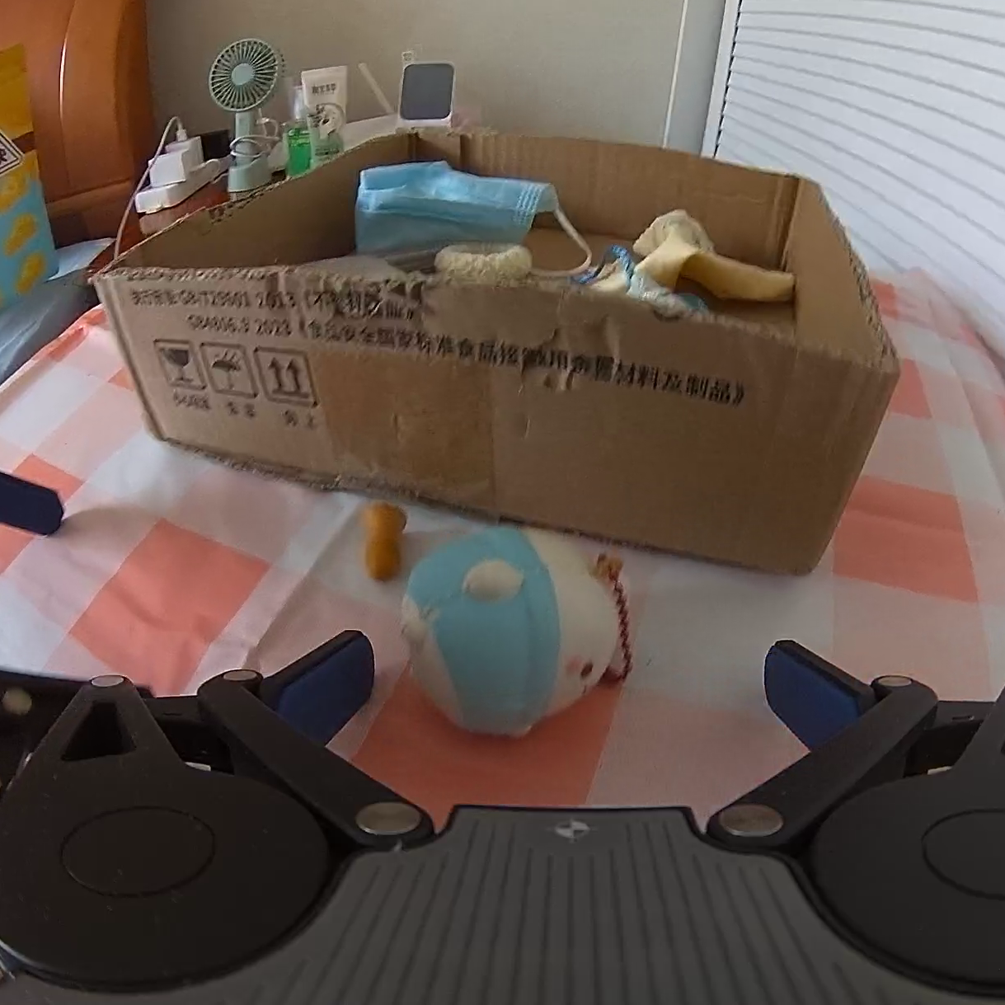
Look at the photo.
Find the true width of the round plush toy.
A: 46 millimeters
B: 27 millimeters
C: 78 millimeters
A: 46 millimeters
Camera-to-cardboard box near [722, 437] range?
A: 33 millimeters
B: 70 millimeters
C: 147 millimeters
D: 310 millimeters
C: 147 millimeters
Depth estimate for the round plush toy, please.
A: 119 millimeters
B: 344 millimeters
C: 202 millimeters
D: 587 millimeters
A: 119 millimeters
